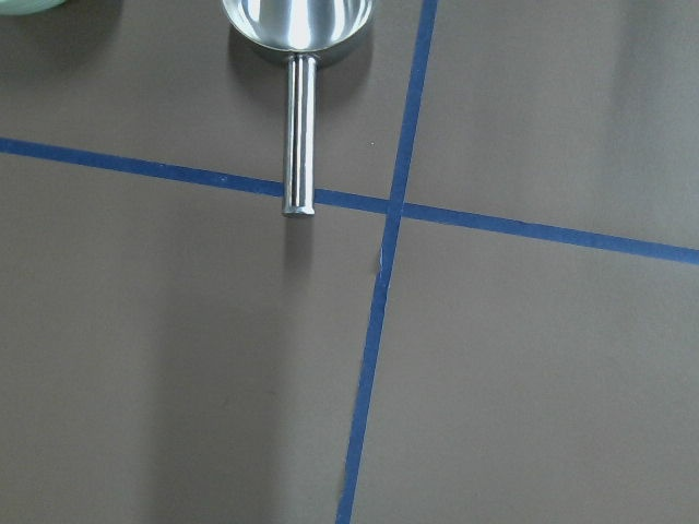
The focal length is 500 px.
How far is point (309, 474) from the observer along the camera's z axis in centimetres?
34.6

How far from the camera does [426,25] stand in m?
0.339

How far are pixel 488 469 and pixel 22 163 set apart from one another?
1.250ft

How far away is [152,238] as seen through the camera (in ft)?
1.126

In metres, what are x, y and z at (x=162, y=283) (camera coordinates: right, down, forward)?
(-0.128, 0.016, 0.344)

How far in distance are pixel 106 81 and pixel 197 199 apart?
10.0 cm

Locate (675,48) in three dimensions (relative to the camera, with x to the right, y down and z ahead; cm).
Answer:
(22.0, -14.3, 34.0)

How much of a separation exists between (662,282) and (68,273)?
1.328 ft

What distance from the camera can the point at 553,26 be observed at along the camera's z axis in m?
0.340

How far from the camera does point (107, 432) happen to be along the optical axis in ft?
1.134

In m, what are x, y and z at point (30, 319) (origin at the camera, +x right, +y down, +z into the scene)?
(-0.220, 0.040, 0.345)

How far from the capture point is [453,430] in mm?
345

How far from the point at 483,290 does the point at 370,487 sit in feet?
0.509

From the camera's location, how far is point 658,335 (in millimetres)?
344

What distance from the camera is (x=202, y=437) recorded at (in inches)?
13.61

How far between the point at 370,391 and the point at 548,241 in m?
0.158

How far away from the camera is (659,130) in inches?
13.42

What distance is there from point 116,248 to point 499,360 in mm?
272
